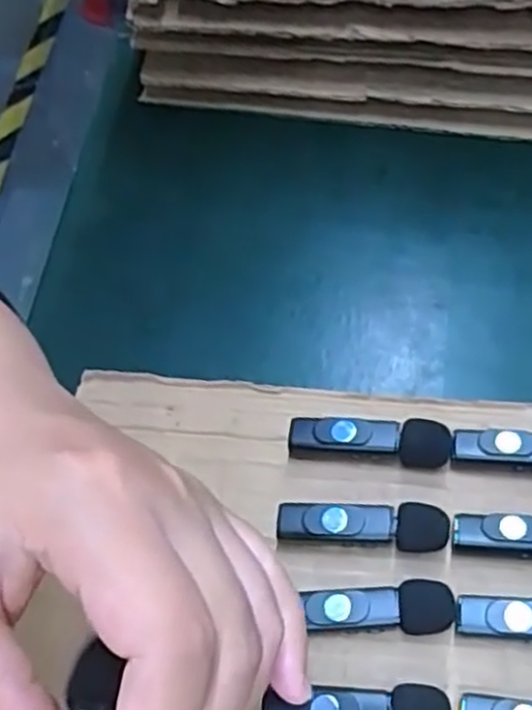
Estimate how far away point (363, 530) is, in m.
0.29
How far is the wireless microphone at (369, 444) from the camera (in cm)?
30.9
